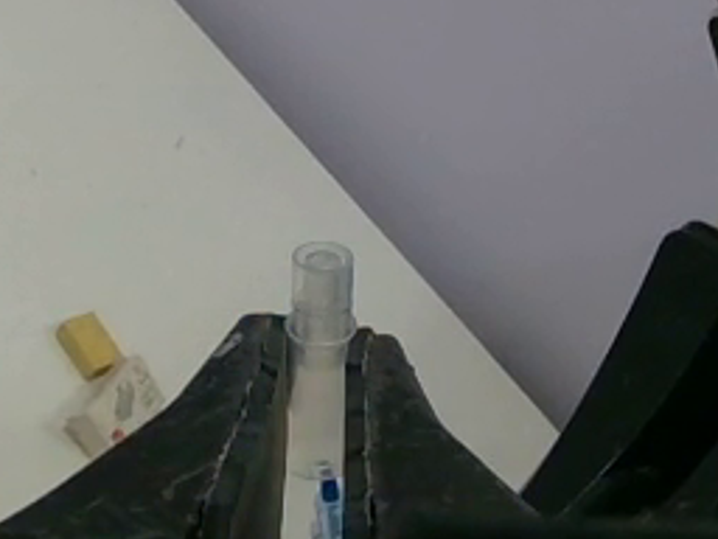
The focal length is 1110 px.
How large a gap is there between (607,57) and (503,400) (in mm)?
257

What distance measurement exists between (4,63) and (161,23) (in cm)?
17.2

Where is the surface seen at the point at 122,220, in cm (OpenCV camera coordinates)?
(-14.5, -3.0, 67.6)

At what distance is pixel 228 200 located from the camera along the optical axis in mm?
753

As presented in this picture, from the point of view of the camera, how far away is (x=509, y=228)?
842 mm

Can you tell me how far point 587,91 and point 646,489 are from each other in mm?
600

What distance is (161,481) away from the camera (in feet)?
0.303

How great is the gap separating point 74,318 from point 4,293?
0.039 m

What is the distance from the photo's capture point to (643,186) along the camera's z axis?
781 mm

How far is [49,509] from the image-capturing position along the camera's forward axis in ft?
0.281

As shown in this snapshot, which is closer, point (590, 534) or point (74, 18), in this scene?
point (590, 534)

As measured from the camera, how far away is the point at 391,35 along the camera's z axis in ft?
2.757

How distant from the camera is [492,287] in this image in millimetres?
863

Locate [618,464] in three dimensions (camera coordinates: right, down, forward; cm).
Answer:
(5.1, 3.8, 21.6)

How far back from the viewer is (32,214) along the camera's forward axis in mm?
632

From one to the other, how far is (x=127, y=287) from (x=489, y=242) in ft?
1.041

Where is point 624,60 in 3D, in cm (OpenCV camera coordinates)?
(18.5, -14.6, 76.2)

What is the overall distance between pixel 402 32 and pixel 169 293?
30.0cm

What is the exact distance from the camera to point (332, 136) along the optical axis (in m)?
0.892
